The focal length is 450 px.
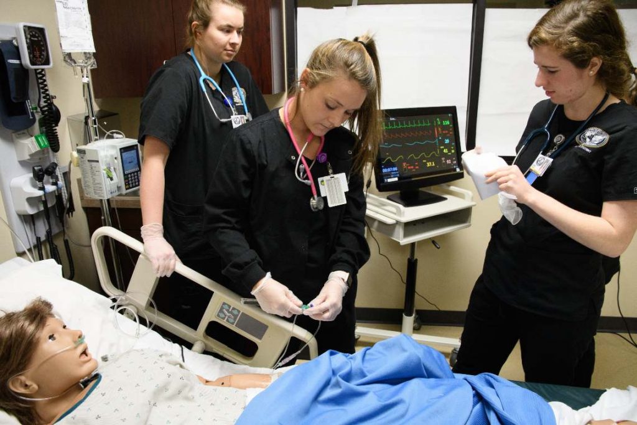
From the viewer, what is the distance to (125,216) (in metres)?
2.21

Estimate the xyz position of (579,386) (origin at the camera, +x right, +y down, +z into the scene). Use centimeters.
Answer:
(98, 65, 168)

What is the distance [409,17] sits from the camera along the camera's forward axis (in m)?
2.34

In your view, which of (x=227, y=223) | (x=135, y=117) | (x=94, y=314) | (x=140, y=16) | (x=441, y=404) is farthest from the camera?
(x=135, y=117)

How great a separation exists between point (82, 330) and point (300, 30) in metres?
1.76

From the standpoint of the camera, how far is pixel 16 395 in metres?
1.17

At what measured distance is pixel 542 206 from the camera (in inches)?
48.3

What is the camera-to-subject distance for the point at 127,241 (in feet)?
4.96

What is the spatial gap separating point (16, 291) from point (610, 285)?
3.00 m

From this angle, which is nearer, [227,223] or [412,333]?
[227,223]

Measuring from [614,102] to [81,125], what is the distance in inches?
87.7

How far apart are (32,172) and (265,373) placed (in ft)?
4.26

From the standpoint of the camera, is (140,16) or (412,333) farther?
(412,333)

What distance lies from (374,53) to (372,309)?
1.88 meters

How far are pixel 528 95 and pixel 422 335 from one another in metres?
1.45

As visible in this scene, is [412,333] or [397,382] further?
[412,333]

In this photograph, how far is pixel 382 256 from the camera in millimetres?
2686

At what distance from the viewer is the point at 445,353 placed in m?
2.51

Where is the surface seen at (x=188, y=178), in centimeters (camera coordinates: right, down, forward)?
(-50, -13, 172)

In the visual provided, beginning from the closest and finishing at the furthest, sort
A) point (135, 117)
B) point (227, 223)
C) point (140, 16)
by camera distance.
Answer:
point (227, 223), point (140, 16), point (135, 117)

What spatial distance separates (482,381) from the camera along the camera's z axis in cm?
118

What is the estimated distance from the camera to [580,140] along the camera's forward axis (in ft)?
4.15

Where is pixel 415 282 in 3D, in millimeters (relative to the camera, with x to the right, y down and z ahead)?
(570, 411, 2609)
